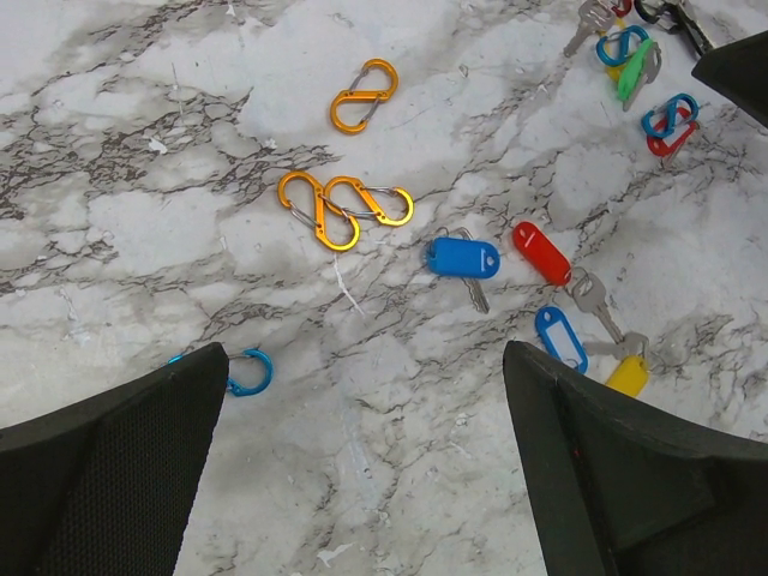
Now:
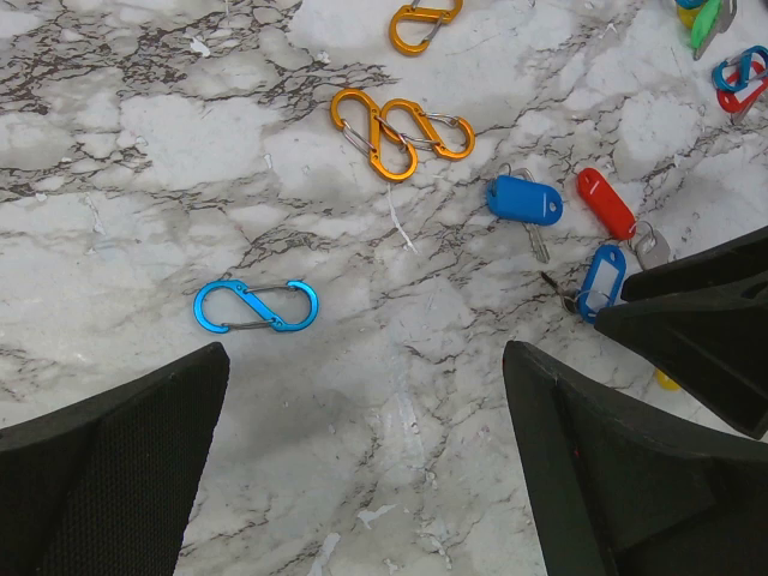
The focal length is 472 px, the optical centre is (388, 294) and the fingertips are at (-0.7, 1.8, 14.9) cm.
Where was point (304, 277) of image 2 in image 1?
[259, 344]
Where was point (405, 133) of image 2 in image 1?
[346, 208]
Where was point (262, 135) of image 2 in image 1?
[216, 219]
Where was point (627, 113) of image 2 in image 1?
[560, 166]
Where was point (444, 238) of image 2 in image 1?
[389, 298]
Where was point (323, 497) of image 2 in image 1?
[285, 541]
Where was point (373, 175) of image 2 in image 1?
[320, 247]
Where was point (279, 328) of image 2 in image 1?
[238, 392]
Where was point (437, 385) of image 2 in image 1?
[387, 433]
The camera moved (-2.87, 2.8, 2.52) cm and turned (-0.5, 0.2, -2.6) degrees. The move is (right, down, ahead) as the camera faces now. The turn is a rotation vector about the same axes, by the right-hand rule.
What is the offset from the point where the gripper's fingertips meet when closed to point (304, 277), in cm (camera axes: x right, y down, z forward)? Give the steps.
In image 1: (259, 344)
Lens distortion: small
Corrected for the turn = (259, 344) rotated by (0.5, -0.2, 2.6) degrees = (255, 334)
Shift in y = 334 − 277 = 57 px
Pixels from centre = 334 − 294 = 40 px
Depth = (focal length × move down − pixels from centre × move ahead) ÷ shift = (472 × 2.8 − 40 × 2.52) ÷ 57 = (1321.6 − 100.8) ÷ 57 = 1220.8 ÷ 57 = 21.4 cm
Right of the camera = (x − centre x) × depth ÷ focal length = (304 − 388) × 21.4 ÷ 472 = -3.8 cm
Down from the camera = (y − centre y) × depth ÷ focal length = (277 − 294) × 21.4 ÷ 472 = -0.8 cm
From the fingertips = (right, down, depth) − fingertips = (-3.8, -0.8, 21.4) − (-0.7, 1.8, 14.9) = (-3.1, -2.6, 6.5) cm
Is that point where the fingertips would close? no
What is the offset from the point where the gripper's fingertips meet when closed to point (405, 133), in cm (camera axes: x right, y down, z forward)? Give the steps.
In image 1: (346, 208)
Lens distortion: small
Corrected for the turn = (346, 208) rotated by (0.5, -0.2, 2.6) degrees = (348, 202)
Shift in y = 202 − 133 = 69 px
Pixels from centre = 202 − 294 = -92 px
Depth = (focal length × move down − pixels from centre × move ahead) ÷ shift = (472 × 2.8 − (-92) × 2.52) ÷ 69 = (1321.6 − (-231.84)) ÷ 69 = 1553.44 ÷ 69 = 22.5 cm
Right of the camera = (x − centre x) × depth ÷ focal length = (405 − 388) × 22.5 ÷ 472 = 0.8 cm
Down from the camera = (y − centre y) × depth ÷ focal length = (133 − 294) × 22.5 ÷ 472 = -7.7 cm
From the fingertips = (right, down, depth) − fingertips = (0.8, -7.7, 22.5) − (-0.7, 1.8, 14.9) = (1.5, -9.5, 7.6) cm
Is that point where the fingertips would close? no
